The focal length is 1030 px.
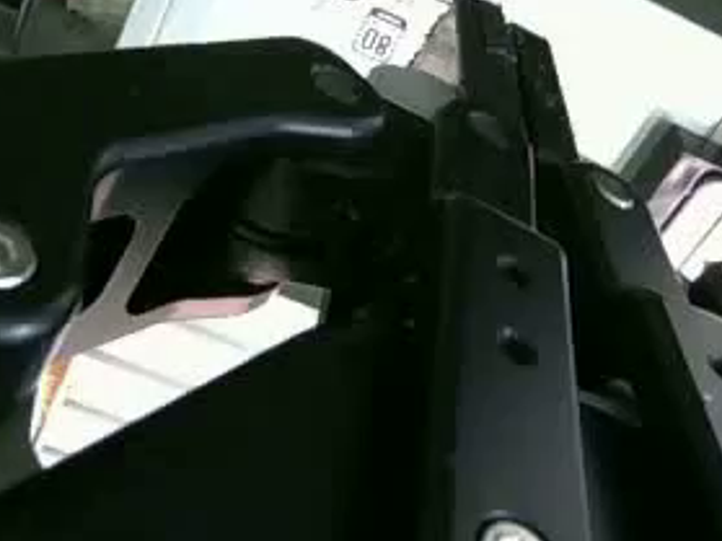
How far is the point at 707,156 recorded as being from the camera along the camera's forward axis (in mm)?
223

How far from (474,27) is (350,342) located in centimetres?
6.9

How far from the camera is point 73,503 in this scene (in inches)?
2.59

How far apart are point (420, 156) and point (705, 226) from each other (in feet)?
0.444

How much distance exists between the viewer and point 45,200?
0.081m

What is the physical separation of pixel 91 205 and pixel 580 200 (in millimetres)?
55

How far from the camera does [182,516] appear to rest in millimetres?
68

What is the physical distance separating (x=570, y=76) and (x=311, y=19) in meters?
0.058

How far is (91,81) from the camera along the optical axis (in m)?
0.095

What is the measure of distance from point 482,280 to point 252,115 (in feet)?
0.099

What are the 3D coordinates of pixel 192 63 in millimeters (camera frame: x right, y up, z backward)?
(-17, 21, -104)

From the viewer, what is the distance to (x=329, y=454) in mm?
77

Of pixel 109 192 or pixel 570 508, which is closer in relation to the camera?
pixel 570 508

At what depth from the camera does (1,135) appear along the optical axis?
0.279 feet

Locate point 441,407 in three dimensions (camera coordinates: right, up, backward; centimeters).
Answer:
(0.6, -0.9, -7.3)

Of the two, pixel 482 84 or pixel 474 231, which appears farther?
pixel 482 84

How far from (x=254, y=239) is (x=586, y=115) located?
13.4 cm

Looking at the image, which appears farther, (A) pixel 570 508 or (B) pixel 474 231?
(B) pixel 474 231

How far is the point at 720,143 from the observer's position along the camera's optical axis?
0.227 metres

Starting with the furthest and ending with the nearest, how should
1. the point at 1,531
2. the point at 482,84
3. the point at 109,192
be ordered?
the point at 482,84 > the point at 109,192 > the point at 1,531

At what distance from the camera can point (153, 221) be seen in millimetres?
100

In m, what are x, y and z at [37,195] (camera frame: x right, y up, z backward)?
(-0.025, 0.006, -0.081)

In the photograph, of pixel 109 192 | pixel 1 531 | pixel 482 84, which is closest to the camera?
pixel 1 531
